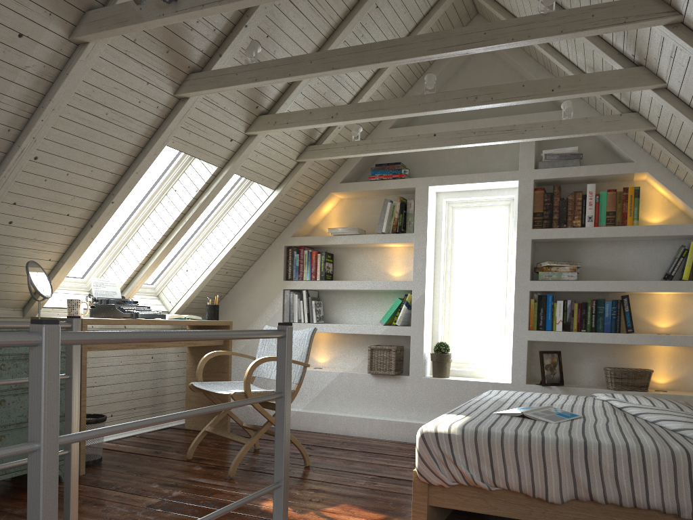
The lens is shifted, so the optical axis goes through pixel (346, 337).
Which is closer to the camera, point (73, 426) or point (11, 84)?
point (73, 426)

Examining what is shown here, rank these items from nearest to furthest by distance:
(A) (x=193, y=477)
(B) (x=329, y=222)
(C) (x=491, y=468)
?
(C) (x=491, y=468)
(A) (x=193, y=477)
(B) (x=329, y=222)

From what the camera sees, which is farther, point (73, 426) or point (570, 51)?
point (570, 51)

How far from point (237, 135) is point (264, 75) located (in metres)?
0.77

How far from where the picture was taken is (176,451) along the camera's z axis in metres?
3.66

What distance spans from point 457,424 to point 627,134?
240 centimetres

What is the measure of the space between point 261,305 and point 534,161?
2234mm

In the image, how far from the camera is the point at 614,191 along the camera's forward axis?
367cm

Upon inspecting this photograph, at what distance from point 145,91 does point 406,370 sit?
2.57 m

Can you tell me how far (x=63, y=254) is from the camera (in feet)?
10.5

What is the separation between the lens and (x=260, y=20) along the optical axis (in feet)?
9.03

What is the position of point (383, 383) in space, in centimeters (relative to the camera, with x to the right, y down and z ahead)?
(26, 33, 426)

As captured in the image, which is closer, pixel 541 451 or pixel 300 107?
pixel 541 451

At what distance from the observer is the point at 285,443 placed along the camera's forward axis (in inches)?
64.8

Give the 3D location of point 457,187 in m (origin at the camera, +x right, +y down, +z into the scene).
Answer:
(0.77, -1.04, 4.10)

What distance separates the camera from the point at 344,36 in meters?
3.22

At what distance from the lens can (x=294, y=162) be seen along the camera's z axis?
3.92 metres

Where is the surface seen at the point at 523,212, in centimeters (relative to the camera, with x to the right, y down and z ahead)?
(115, -81, 386)

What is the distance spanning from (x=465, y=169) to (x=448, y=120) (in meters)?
0.38

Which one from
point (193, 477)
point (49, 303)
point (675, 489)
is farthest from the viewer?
point (49, 303)

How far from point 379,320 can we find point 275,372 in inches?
47.3

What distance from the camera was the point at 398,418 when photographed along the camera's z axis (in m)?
4.22

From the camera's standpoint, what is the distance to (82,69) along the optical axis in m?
2.36
